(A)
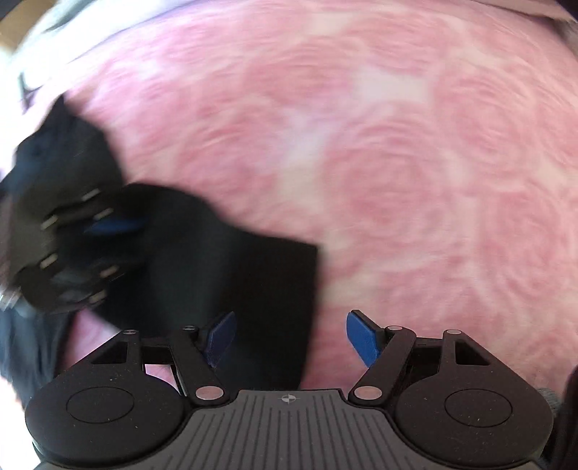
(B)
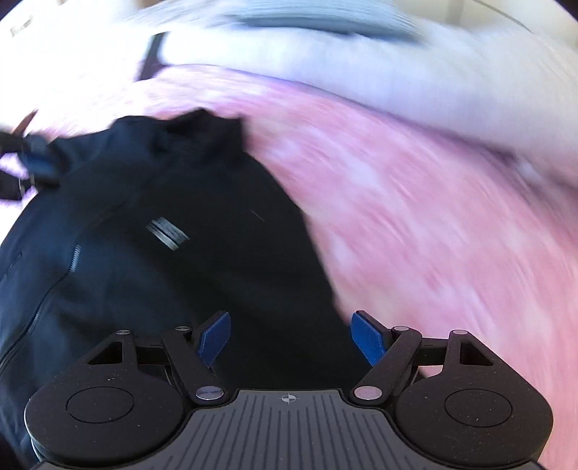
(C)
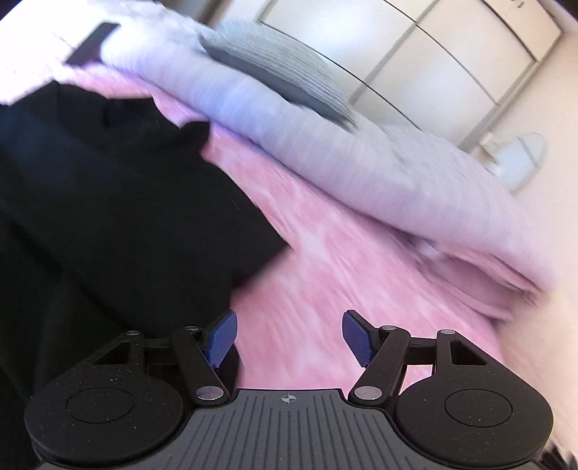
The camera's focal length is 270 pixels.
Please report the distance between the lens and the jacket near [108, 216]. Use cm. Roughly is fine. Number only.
20

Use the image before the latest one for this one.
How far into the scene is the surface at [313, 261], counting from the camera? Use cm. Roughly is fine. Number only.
28

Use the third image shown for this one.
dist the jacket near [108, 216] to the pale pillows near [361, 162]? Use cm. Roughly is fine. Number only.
38

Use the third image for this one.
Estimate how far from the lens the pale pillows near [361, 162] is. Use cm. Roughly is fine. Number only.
43

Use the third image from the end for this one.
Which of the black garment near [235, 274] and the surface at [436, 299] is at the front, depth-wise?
surface at [436, 299]

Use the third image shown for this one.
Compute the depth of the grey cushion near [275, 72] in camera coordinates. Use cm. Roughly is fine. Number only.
45

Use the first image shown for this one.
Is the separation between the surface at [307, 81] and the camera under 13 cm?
No

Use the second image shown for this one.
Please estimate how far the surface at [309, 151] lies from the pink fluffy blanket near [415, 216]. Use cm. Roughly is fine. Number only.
17

